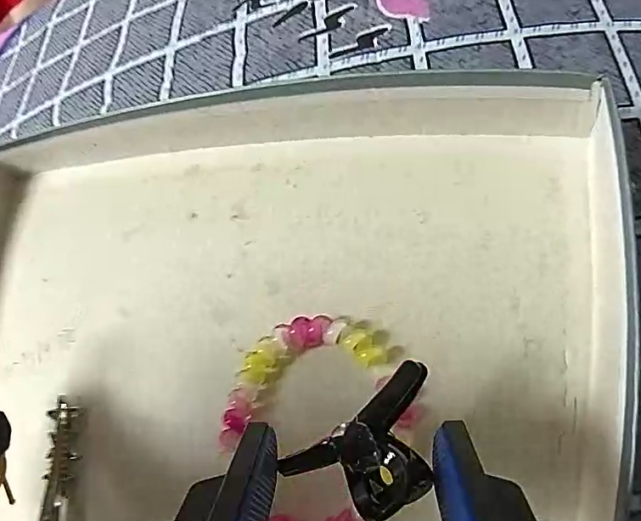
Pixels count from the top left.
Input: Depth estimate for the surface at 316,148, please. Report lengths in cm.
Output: Maybe 19.1 cm.
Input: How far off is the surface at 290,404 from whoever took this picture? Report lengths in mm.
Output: The depth is 164 mm.
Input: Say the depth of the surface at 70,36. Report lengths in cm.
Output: It's about 28.8 cm away.
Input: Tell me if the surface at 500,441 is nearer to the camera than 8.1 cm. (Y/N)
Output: N.
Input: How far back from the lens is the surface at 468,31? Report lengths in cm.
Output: Depth: 18.9 cm.
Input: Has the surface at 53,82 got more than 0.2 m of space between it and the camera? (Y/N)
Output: Y.
